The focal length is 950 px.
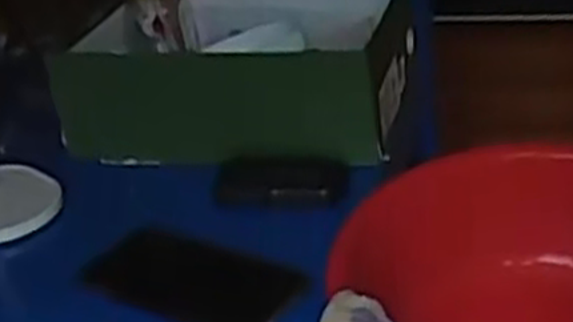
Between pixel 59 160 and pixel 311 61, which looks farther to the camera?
pixel 59 160

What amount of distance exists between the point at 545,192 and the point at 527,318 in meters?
0.118

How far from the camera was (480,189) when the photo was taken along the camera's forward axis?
2.522 feet

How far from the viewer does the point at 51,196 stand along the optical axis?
0.867 meters

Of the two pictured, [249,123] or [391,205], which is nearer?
[391,205]

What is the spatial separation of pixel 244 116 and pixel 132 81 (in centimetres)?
10.2

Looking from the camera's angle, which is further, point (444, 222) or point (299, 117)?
point (299, 117)

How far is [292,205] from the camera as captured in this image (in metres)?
0.782

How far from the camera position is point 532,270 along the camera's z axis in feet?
2.589

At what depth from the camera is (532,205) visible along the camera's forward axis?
2.520ft

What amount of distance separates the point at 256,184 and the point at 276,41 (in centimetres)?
24.2

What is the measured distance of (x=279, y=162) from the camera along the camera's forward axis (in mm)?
798

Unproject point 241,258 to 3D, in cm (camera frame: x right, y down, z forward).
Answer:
(-3.2, 7.1, 69.5)

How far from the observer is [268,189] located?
2.558 feet

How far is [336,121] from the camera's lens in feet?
2.842

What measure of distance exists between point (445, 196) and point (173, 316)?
0.241 metres

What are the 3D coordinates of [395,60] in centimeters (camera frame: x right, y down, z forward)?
(10.3, -9.5, 89.7)

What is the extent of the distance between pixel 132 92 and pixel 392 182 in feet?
0.831

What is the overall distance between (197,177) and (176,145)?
9.1cm

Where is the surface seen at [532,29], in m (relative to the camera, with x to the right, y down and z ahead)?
(0.419, -0.224, 1.604)

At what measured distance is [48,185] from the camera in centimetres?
87.5
